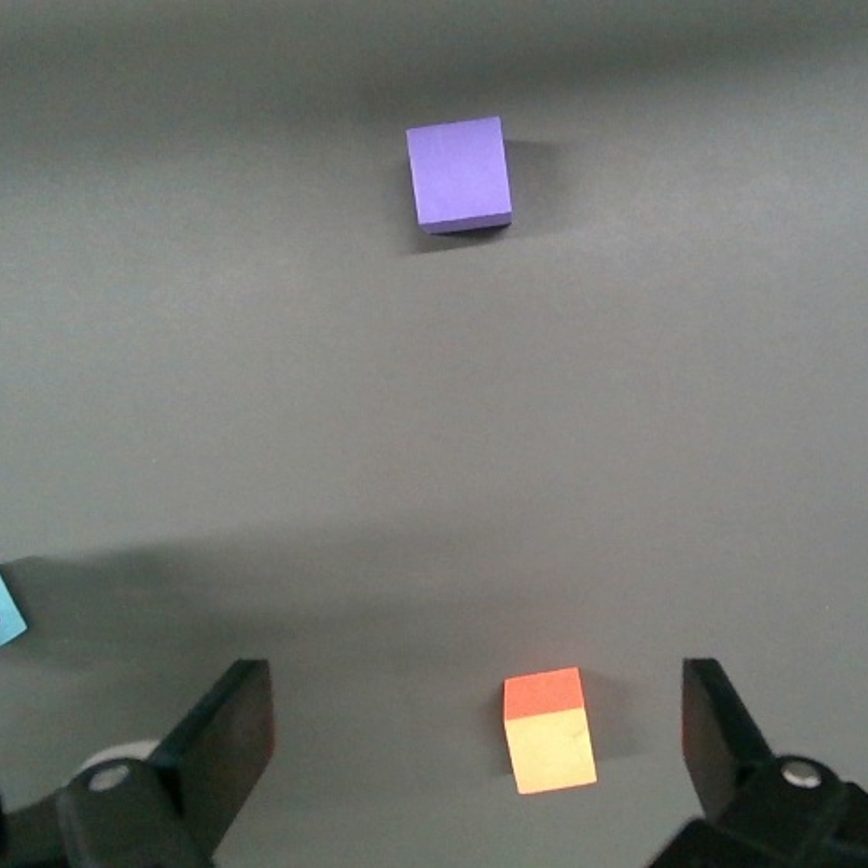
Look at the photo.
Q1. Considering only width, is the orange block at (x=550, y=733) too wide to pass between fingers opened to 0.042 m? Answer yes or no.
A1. yes

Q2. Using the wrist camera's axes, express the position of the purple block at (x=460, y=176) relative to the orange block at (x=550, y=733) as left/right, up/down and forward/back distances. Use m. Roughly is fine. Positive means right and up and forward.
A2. [-0.06, 0.39, -0.06]

